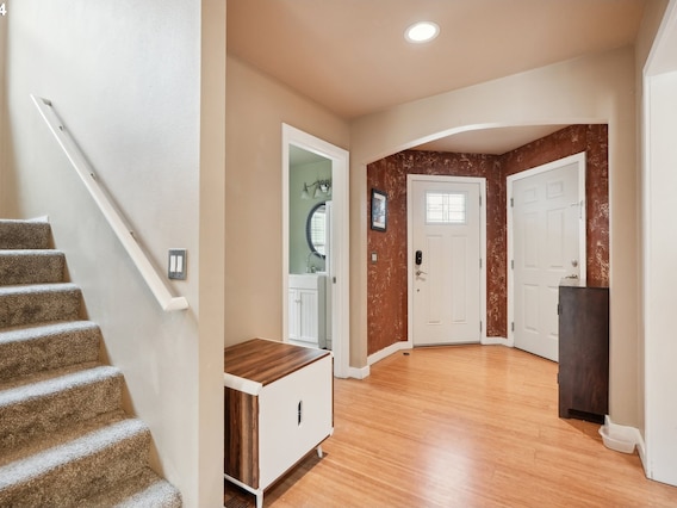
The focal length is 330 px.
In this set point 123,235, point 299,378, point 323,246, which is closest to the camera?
point 123,235

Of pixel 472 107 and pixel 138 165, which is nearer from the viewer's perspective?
pixel 138 165

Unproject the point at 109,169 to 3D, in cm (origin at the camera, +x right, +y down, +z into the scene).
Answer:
(-121, -44, 172)

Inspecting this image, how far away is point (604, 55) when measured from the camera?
7.01 ft

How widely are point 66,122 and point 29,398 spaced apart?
1.62m

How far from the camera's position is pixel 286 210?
2529 mm

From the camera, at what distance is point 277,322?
2421 mm

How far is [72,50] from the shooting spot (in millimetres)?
1957

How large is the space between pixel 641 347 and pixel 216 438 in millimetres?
2326

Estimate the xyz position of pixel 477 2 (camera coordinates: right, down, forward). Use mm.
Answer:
(712, -1289, 1708)

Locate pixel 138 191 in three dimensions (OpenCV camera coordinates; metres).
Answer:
(-0.95, -0.30, 1.56)

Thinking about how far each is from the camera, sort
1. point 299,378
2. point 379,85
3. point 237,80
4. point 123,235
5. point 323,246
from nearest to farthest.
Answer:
point 123,235, point 299,378, point 237,80, point 379,85, point 323,246

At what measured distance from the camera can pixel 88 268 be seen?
1.78 metres

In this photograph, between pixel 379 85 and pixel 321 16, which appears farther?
pixel 379 85

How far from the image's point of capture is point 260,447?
1489 millimetres

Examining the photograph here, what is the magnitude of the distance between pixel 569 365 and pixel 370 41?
2562mm

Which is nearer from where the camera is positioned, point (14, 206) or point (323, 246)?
point (14, 206)

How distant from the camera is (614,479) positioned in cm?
176

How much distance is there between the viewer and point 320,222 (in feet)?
15.1

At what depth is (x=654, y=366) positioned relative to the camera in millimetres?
1759

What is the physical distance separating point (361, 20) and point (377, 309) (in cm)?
264

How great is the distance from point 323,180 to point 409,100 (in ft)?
6.07

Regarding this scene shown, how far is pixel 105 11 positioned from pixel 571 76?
285 cm
